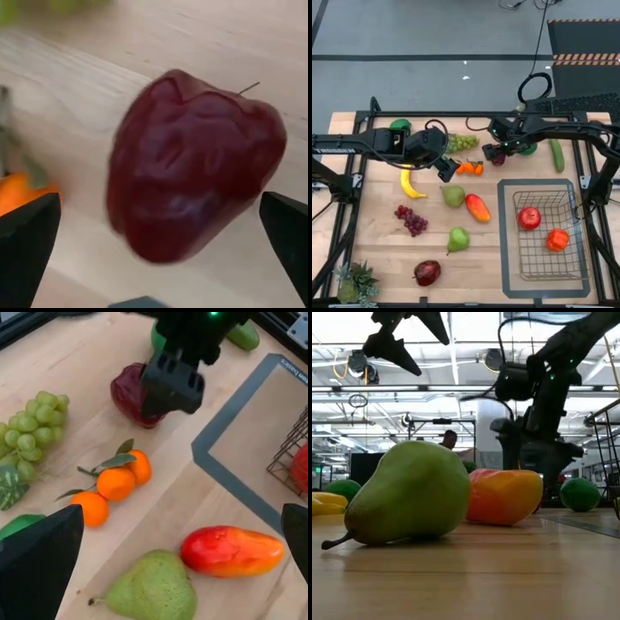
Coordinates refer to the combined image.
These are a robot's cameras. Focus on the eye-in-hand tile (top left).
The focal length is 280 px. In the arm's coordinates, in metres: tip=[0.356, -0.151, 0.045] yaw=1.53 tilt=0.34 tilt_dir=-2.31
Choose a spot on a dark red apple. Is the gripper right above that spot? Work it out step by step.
Dark red apple: pixel (195, 162)
Where the gripper would land: (159, 202)
Error right in the image: about 0.014 m
Error up in the image: about 0.019 m
Image right, in the arm's axes = (cos(yaw), sin(yaw)) = (cos(1.53), sin(1.53)) = (0.041, 0.999)
Image up, in the arm's axes = (-sin(yaw), cos(yaw)) = (-0.999, 0.041)
Move = error right * image right + error up * image up = 0.014 * (0.041, 0.999) + 0.019 * (-0.999, 0.041) = (-0.018, 0.015) m
New position = tip + move = (0.356, -0.151) + (-0.018, 0.015) = (0.338, -0.136) m
Distance to move = sqrt((-0.018)^2 + 0.015^2) = 0.023 m
Lined up (within 0.02 m)? 0.023 >= 0.02, so no
